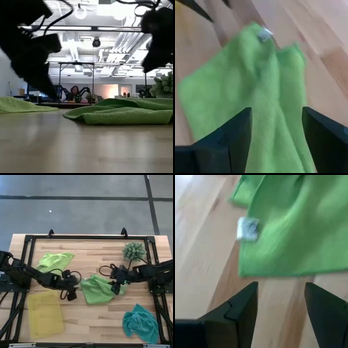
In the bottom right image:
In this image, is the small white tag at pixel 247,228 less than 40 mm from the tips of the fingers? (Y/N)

N

